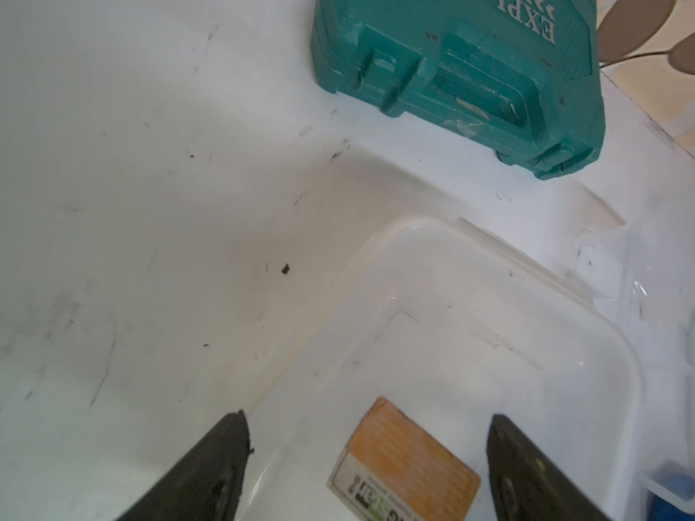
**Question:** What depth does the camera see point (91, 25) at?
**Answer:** 16.4 cm

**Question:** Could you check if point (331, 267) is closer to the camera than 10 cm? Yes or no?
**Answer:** no

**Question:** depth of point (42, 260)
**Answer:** 14.3 cm

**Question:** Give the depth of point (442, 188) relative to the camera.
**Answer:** 23.2 cm

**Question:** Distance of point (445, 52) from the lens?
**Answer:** 20.3 cm

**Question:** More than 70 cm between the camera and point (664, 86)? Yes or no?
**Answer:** no

